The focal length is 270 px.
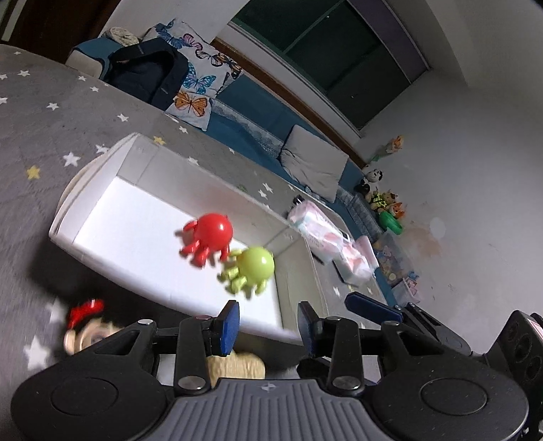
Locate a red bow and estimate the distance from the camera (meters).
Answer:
(77, 314), 0.138 meters

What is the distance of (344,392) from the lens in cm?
5.4

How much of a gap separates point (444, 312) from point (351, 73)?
8.468 ft

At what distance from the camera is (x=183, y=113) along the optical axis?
1.368 m

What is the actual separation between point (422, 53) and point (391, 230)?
236.8cm

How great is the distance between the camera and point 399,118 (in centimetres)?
269.3

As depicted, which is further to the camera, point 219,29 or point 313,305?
point 219,29

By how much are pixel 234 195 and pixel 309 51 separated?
2.702m

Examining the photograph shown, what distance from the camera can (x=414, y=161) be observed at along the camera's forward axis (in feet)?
7.844

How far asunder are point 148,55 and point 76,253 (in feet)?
4.085

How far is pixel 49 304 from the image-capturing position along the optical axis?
0.500 feet

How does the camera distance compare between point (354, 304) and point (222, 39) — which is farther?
point (222, 39)

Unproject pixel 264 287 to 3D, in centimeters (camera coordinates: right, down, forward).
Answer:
(-0.9, 8.2, 31.9)

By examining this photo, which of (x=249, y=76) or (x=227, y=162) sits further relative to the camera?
(x=249, y=76)

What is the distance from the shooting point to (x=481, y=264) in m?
1.584

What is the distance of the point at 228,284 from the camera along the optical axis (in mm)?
317

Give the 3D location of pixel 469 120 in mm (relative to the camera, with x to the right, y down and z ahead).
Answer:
(2004, -1066, 1990)

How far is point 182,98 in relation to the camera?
53.30 inches
